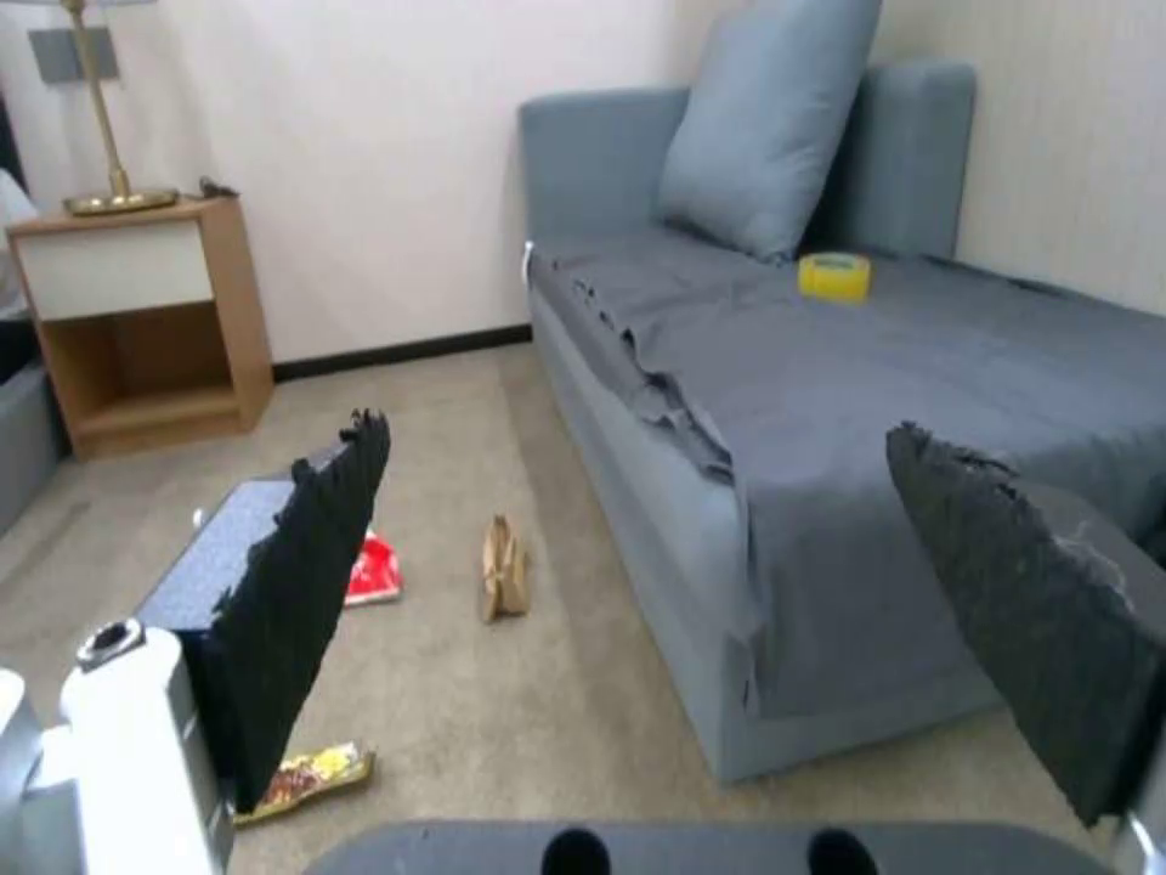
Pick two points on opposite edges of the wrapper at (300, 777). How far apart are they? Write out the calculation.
Physical size ~ 5.4 cm
Edges: (293, 759), (309, 800)
Size in the image = sqrt((309 - 293)**2 + (800 - 759)**2) = 44 px
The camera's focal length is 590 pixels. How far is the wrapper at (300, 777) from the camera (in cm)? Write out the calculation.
Depth = focal length * physical size / size in the image = 590 * 5.4 / 44 = 72.4 cm
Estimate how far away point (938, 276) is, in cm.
106.8
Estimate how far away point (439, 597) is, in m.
1.00
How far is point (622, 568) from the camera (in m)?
1.04
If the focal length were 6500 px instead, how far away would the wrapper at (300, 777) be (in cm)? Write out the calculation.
Depth = focal length * physical size / size in the image = 6500 * 5.4 / 44 = 797.7 cm
